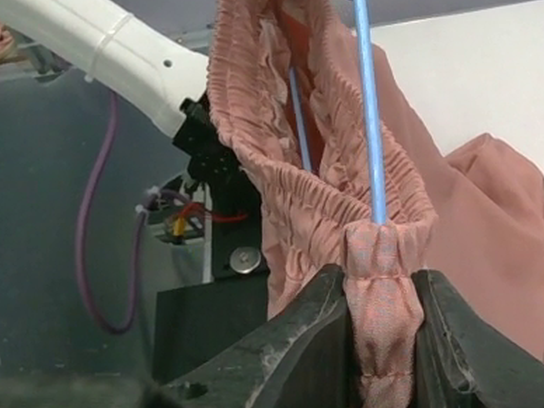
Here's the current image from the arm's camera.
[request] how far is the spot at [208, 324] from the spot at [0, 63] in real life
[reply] 520mm or so.
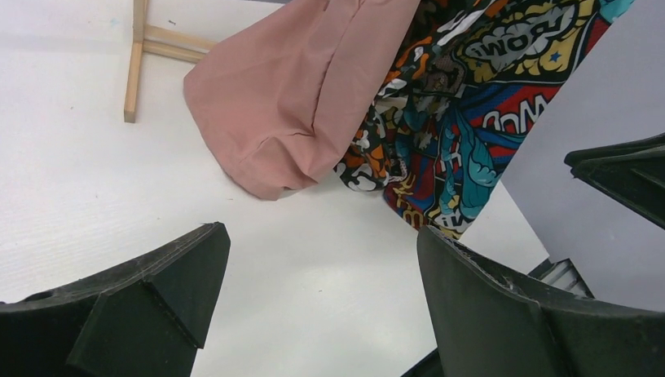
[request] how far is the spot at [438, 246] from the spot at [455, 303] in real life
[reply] 22mm or so.
